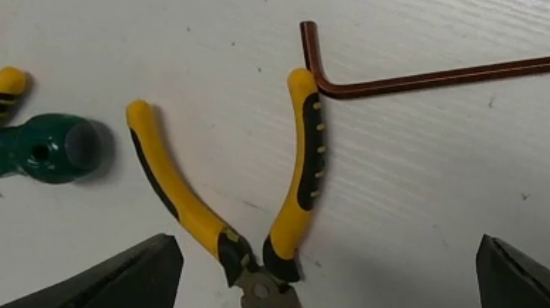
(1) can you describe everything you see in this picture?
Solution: a few hand tools are lying on a pale surface, including open pliers with yellow and black handles and a brown l-shaped hex key. on the left there's a dark green handle-like thing and the end of something yellow and black. two dark gripper fingers poke in at the lower corners.
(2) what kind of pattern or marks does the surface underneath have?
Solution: faint lines and small dark specks
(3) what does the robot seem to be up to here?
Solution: it looks like the gripper is hovering over some hand tools, maybe to pick one up.
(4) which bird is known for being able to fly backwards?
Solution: hummingbirds are known for flying backwards.
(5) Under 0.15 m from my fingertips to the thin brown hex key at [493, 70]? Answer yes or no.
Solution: Yes
